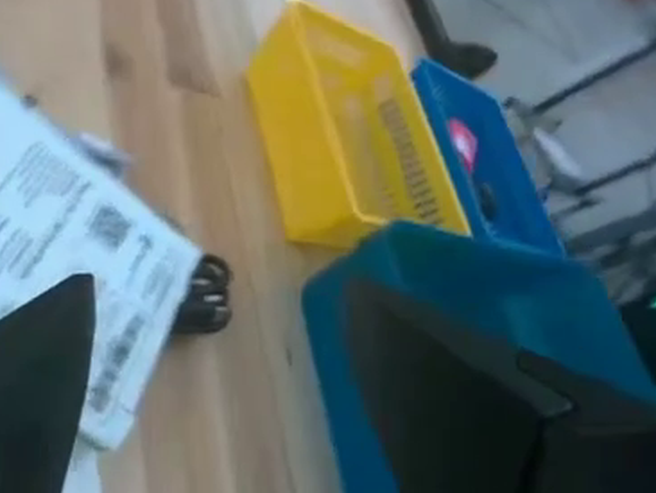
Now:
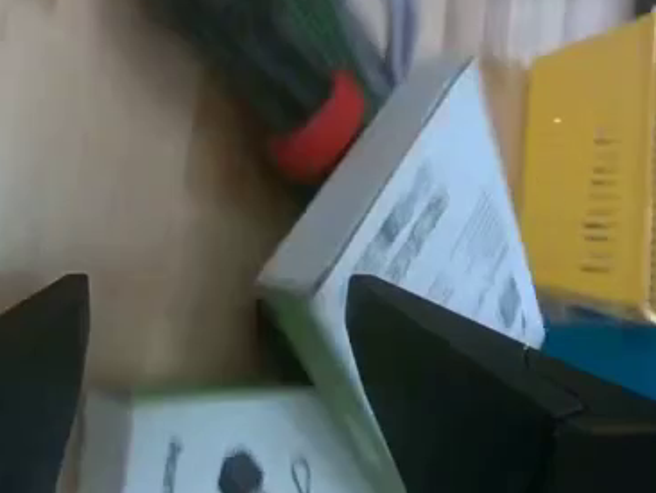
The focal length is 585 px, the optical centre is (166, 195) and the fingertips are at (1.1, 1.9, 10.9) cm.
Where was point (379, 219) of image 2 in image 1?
out of view
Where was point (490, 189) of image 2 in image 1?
[43, 144]
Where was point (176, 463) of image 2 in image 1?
out of view
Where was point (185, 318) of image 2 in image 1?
out of view
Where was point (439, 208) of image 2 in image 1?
out of view
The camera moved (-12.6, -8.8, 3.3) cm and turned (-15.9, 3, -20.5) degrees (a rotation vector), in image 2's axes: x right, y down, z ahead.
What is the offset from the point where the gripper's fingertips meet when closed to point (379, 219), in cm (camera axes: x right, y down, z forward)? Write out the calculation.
Same point in image 1: out of view, so can't triangulate
Estimated depth ≈ 12.3 cm
Right of the camera = (x - centre x) × depth / focal length = (379 - 166) × 12.3 / 585 = 4.5 cm
Down from the camera = (y - centre y) × depth / focal length = (219 - 195) × 12.3 / 585 = 0.5 cm
Offset = (right, down, depth) - fingertips = (4.5, 0.5, 12.3) - (1.1, 1.9, 10.9) = (3.4, -1.4, 1.4) cm
If I closed now, would that point be between the fingertips? no
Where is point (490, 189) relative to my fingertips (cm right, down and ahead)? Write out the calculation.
Same point in image 1: (43, 144)
Lens distortion: small
With the camera's turn undone = (43, 144) rotated by (15.9, -3, 20.5) degrees = (59, -77)
Disparity in x = 59 - 490 = -431 px
Pixels from centre = 59 - 166 = -107 px
Depth = (focal length × move right - pixels from centre × move ahead) / disparity = (585 × (-12.6) - (-107) × 3.3) / (-431) = (-7371 - (-353.1)) / (-431) = -7017.9 / (-431) = 16.3 cm
Right of the camera = (x - centre x) × depth / focal length = (490 - 166) × 16.3 / 585 = 9.0 cm
Down from the camera = (y - centre y) × depth / focal length = (189 - 195) × 16.3 / 585 = -0.2 cm
Offset = (right, down, depth) - fingertips = (9.0, -0.2, 16.3) - (1.1, 1.9, 10.9) = (7.9, -2.1, 5.4) cm
If I closed now, would that point be between the fingertips? no
